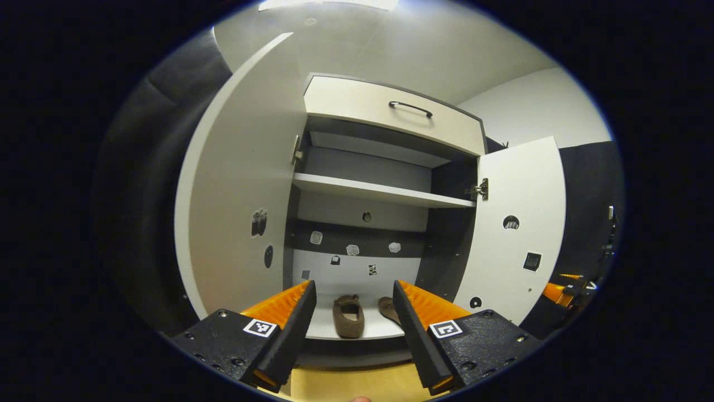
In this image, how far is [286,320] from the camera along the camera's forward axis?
7.7cm

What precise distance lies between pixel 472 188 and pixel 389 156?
307mm

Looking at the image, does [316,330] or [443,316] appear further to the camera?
[316,330]

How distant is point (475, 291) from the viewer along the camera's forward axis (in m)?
0.35

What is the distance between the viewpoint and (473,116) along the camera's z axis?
42.8cm

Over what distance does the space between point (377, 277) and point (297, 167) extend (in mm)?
519

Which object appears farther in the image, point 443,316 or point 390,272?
point 390,272

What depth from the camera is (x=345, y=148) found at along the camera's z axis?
568mm

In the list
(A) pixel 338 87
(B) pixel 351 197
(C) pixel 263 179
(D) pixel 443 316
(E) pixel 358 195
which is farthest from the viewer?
(B) pixel 351 197

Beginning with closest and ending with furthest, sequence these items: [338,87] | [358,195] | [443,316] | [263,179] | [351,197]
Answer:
[443,316], [263,179], [338,87], [358,195], [351,197]

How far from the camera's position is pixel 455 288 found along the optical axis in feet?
1.42

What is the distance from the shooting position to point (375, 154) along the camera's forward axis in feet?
1.96

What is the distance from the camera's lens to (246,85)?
0.296ft

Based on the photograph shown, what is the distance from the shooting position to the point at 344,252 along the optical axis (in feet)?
1.97

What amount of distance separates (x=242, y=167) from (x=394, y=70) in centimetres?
190.6

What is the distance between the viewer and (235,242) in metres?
0.14

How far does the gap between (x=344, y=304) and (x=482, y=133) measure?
760mm

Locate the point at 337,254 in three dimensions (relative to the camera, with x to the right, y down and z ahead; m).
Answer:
(-0.068, 0.203, 0.594)

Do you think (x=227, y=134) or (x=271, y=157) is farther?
(x=271, y=157)

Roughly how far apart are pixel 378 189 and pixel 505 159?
0.36 metres

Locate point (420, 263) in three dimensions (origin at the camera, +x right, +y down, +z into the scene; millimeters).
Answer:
(255, 272, 647)

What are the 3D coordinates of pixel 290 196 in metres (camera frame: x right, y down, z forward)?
(-0.154, -0.018, 0.397)

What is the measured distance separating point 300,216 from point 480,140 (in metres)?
0.65
